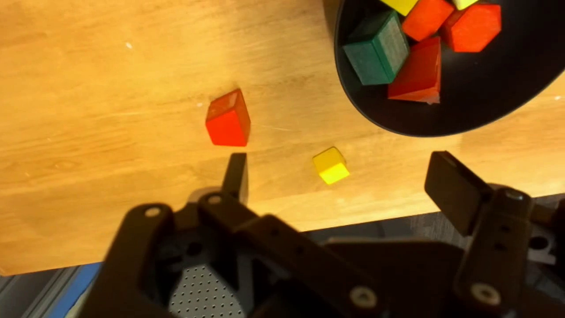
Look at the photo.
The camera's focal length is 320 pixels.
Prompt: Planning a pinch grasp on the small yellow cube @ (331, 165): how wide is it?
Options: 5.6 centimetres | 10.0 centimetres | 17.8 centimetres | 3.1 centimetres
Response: 3.1 centimetres

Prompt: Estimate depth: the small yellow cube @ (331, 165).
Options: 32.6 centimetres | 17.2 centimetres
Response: 32.6 centimetres

